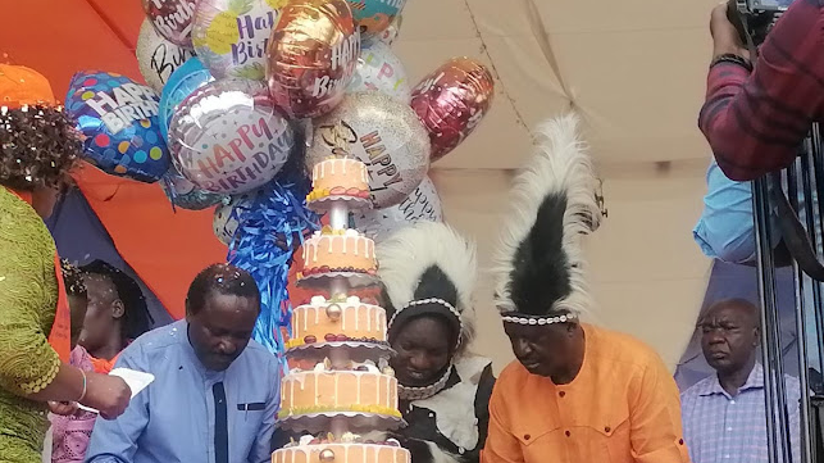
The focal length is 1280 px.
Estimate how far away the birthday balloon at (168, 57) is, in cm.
434.8
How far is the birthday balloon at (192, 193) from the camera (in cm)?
439.1
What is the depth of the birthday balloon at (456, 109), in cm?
435.5
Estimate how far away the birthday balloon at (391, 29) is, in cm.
430.5
